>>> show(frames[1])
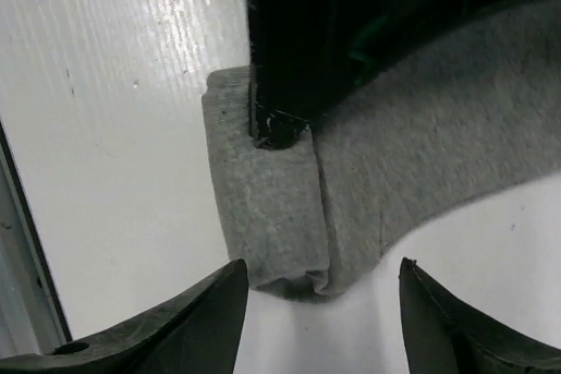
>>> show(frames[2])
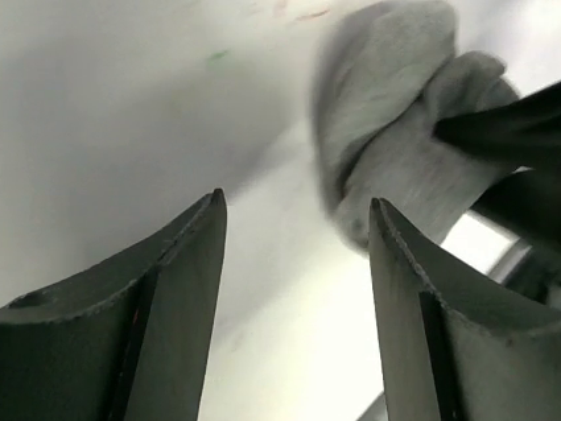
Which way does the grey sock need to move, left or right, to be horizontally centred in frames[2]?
Left
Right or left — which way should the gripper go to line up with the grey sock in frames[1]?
Right
